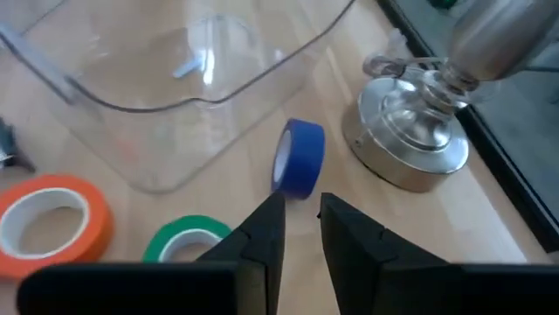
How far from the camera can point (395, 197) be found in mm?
275

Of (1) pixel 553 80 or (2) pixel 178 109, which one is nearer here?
(2) pixel 178 109

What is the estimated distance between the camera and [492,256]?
266 mm

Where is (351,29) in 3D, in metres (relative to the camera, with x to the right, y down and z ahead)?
(0.111, -0.194, 0.427)

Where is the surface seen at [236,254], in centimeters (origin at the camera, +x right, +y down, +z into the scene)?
(-0.9, 2.1, 6.1)

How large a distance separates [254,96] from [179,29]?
124 mm

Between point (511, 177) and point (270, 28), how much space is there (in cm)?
33.7

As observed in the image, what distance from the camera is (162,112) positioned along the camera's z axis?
0.26 meters

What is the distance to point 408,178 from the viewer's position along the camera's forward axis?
0.27 m

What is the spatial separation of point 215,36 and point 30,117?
199mm

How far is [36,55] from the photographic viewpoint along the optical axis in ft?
0.83

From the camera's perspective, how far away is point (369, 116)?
278 millimetres

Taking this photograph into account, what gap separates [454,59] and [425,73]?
0.03 meters

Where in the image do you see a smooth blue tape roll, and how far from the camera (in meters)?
[300, 157], 0.204 meters

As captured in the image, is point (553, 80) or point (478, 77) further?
point (553, 80)

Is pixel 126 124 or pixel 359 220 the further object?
pixel 126 124

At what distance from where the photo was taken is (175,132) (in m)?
0.25

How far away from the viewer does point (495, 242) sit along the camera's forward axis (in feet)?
0.91
